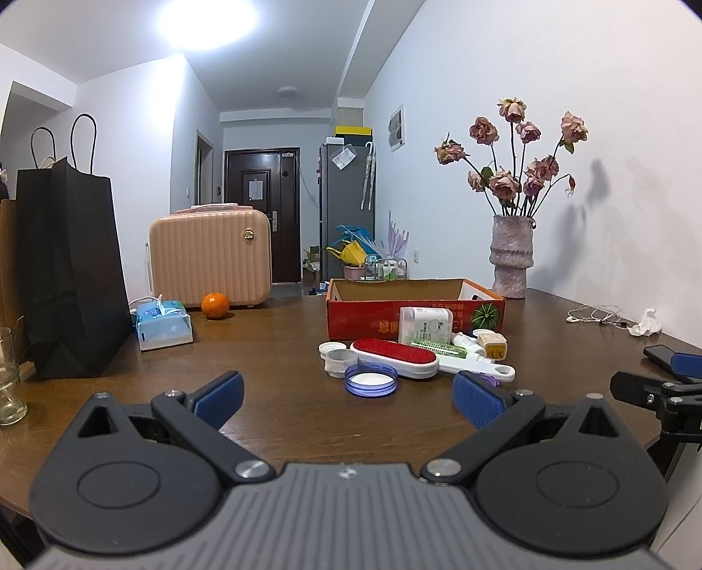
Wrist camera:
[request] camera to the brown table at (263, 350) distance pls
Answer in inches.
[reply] 20.7in or so.
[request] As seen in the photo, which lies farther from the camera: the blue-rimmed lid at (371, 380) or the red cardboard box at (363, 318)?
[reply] It would be the red cardboard box.
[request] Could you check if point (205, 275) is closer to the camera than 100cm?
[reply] yes
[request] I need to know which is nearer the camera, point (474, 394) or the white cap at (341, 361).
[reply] I'd say point (474, 394).
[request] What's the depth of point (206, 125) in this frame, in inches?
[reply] It's 140.0in away.
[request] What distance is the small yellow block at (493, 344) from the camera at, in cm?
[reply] 46.1cm.
